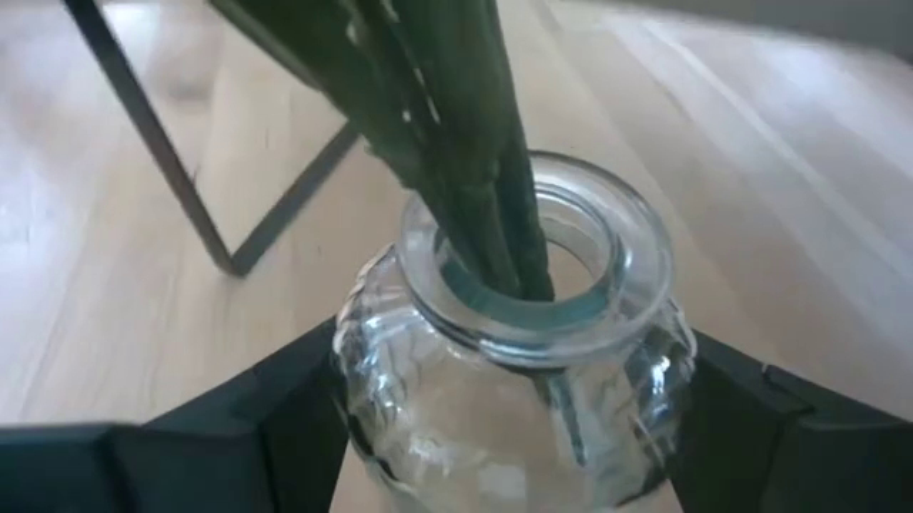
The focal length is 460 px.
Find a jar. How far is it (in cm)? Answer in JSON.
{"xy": [515, 398], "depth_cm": 7.4}
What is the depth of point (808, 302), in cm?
19.8
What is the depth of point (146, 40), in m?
0.322
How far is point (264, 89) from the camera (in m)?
0.286
